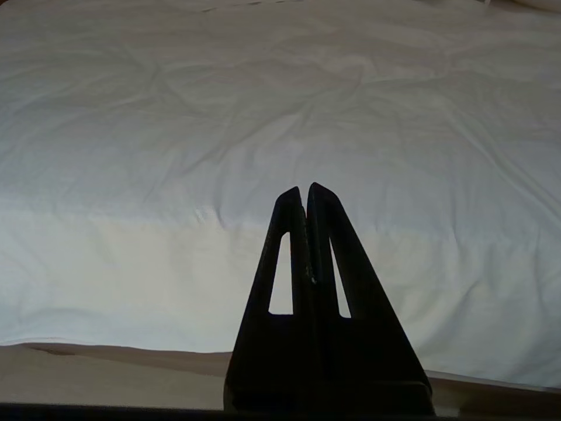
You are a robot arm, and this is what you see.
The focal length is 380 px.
From this vantage point, how far off is pixel (196, 224)?
(1) 22.7 cm (2) 38.5 cm
Answer: 2
depth from camera for pixel (345, 186)
(1) 38.6 cm (2) 73.6 cm
Answer: 1
Could you figure out which of pixel (250, 207) and pixel (202, 341) is farther away?
(1) pixel (202, 341) (2) pixel (250, 207)
Answer: 1
Could you figure out which of pixel (166, 340) and pixel (367, 221) is farther away?
(1) pixel (367, 221) (2) pixel (166, 340)
Answer: 2
what depth is pixel (129, 231) at
(1) 87.1 cm (2) 18.1 cm (3) 39.7 cm
Answer: 3
